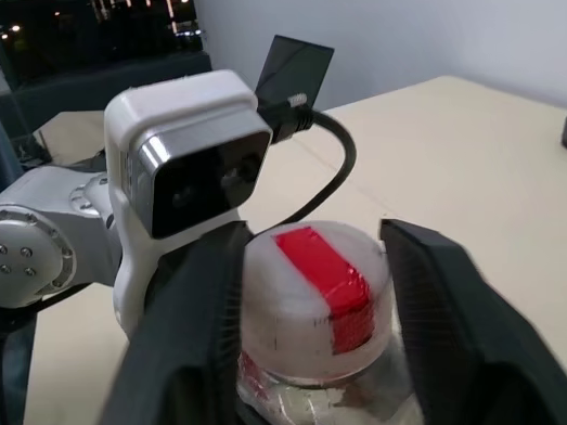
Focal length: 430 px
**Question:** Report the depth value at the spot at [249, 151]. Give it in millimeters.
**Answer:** It's 119 millimeters away.

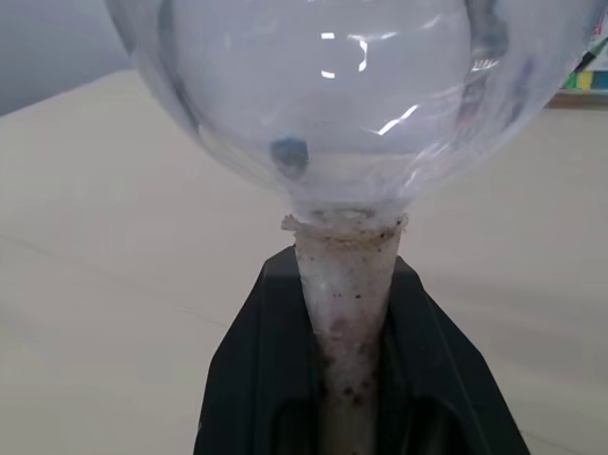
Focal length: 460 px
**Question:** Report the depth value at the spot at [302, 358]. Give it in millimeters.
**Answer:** It's 61 millimeters away.

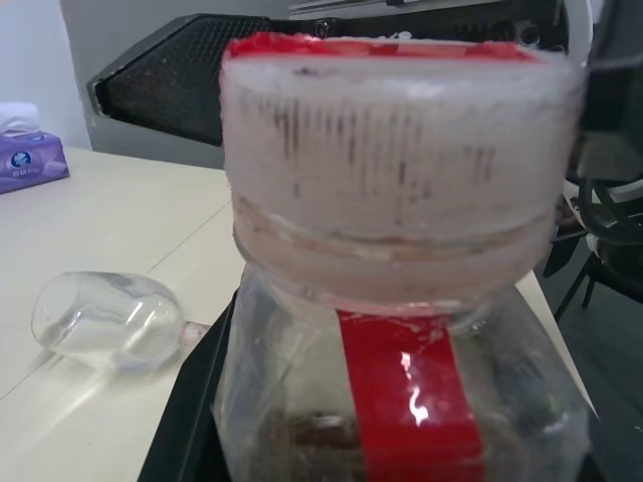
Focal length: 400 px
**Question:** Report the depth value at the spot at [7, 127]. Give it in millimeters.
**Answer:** It's 525 millimeters away.

